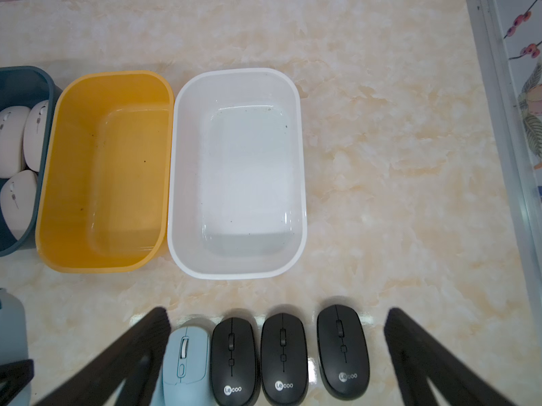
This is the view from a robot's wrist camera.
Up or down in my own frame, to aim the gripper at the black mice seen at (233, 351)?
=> Down.
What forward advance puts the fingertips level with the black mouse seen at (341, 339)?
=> 10.9 cm.
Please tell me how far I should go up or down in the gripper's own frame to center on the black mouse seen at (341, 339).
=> 17.7 cm down.
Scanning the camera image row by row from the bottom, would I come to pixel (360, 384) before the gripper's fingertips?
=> Yes.
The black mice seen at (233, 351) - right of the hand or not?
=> No.
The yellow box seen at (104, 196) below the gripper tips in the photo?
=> No.
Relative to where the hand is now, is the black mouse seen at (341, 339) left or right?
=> Right.
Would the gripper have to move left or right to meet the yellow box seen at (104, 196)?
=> Left.
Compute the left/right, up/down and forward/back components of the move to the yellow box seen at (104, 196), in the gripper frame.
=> 26.3 cm left, 6.8 cm down, 24.2 cm forward.
